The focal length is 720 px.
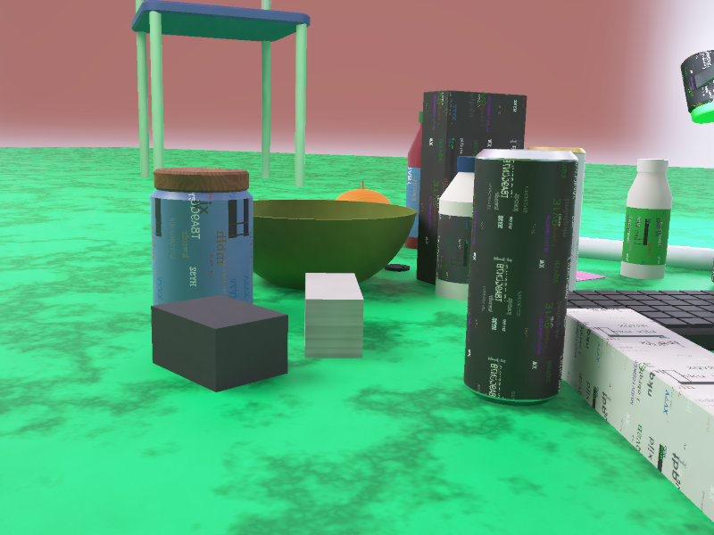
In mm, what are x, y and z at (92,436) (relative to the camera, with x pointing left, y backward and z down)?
(122, -333, 78)

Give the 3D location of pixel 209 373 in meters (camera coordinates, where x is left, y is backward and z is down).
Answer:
(0.081, -0.396, 0.058)

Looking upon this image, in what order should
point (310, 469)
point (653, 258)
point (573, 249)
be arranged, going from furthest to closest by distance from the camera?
1. point (653, 258)
2. point (573, 249)
3. point (310, 469)

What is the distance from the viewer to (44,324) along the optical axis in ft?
1.72

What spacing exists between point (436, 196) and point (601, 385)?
0.34 meters

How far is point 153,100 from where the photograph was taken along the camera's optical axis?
1.83 m

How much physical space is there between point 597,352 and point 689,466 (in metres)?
0.10

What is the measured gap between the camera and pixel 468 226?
62.1 cm

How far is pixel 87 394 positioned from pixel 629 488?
0.27 meters

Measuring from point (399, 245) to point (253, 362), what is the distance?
11.02 inches

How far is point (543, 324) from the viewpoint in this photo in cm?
37.3

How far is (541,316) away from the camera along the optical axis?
37.2 cm

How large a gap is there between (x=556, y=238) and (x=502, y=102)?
1.163ft

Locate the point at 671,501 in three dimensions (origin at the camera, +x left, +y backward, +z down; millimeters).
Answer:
(-124, -285, 92)

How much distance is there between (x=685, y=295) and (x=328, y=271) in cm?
29.7

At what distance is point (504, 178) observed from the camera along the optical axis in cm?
36.3

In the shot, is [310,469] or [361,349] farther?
[361,349]

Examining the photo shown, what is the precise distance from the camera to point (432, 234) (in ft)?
2.27

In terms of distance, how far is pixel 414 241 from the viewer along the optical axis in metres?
0.92

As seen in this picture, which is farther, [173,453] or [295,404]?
[295,404]

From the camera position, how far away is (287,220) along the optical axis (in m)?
0.60

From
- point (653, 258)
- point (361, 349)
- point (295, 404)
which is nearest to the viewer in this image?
point (295, 404)

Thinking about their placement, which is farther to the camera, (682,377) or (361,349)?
(361,349)
